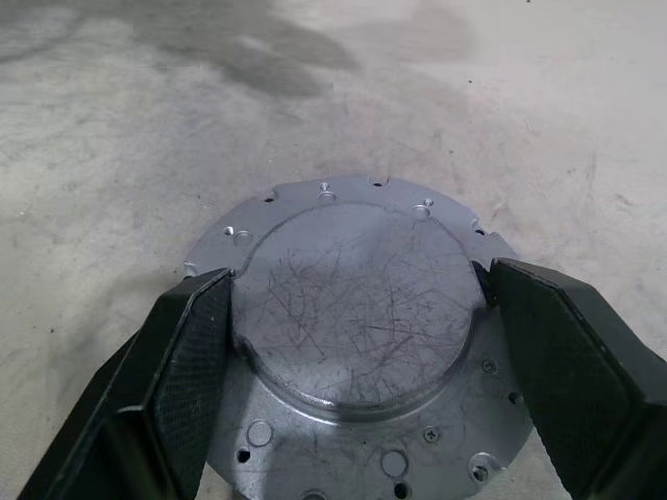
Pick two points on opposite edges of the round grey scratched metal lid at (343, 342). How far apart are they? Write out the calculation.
Physical size ≈ 6.3 cm
Edges: (234, 354), (501, 327)
Size in the image = √((501 - 234)² + (354 - 327)²) = 268 px
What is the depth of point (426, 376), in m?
0.084
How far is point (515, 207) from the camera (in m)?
0.159
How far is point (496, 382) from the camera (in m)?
0.089
